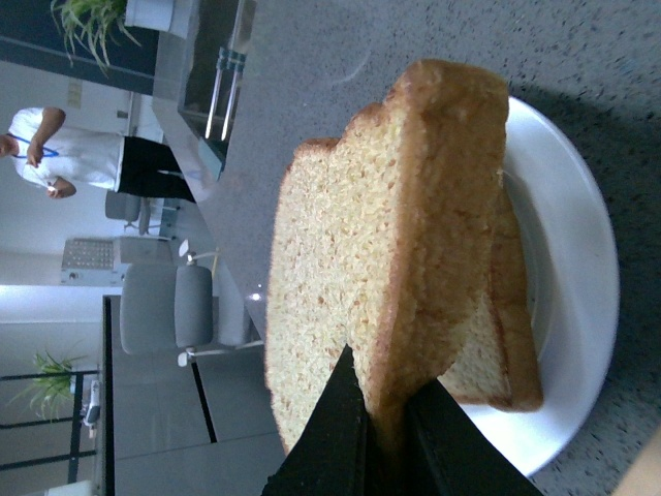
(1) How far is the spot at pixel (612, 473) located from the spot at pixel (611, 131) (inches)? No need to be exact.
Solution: approximately 5 inches
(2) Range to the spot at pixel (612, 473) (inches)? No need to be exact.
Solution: approximately 6 inches
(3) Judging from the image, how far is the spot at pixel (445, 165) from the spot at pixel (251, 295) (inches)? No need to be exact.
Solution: approximately 19 inches
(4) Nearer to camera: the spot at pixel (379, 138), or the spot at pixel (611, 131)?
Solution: the spot at pixel (379, 138)
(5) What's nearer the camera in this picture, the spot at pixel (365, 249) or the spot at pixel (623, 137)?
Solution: the spot at pixel (365, 249)
